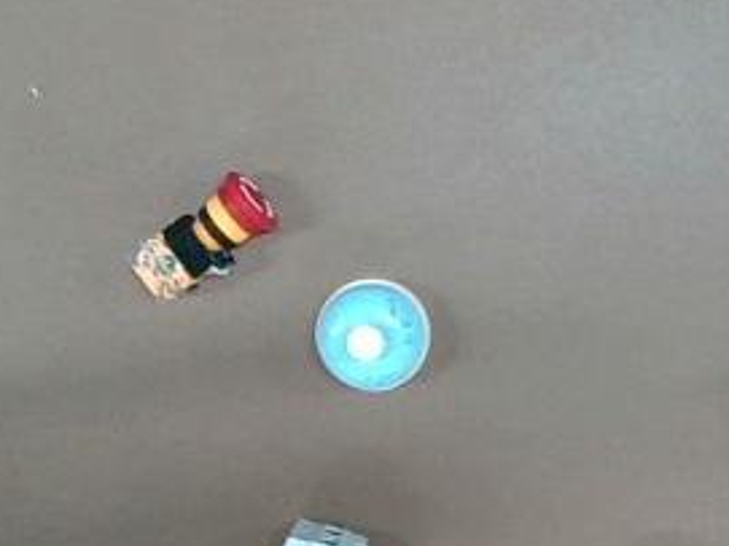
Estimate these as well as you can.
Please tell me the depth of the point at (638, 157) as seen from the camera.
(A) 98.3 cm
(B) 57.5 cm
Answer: B
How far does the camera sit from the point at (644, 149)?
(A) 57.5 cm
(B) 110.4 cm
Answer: A
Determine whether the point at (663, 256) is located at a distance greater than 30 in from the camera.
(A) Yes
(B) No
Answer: B
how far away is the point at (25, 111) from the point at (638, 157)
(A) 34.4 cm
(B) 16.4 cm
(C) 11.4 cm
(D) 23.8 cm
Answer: A
